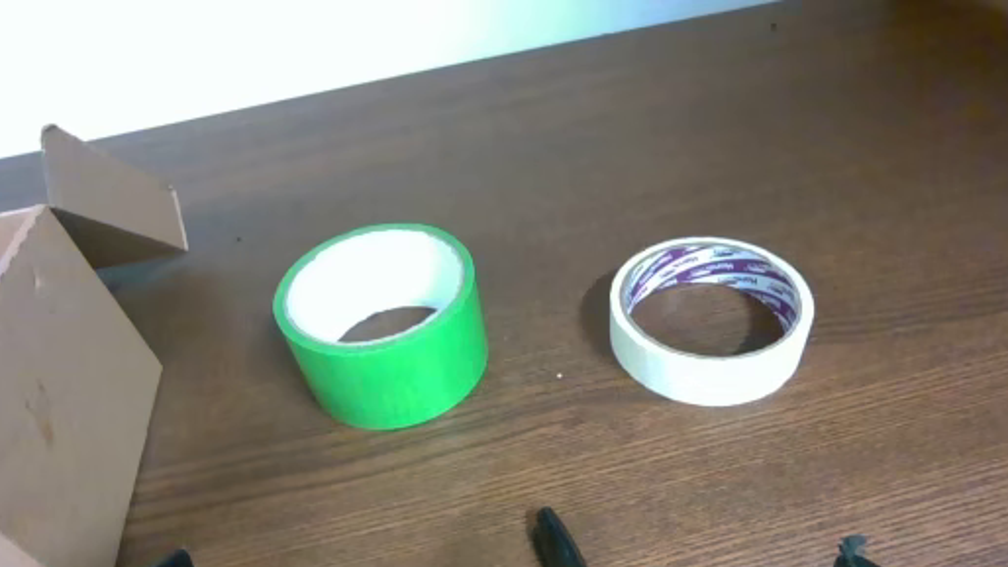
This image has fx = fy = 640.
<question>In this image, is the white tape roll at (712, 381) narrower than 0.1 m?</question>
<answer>Yes.</answer>
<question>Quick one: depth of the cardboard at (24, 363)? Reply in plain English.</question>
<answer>I'd estimate 0.232 m.</answer>
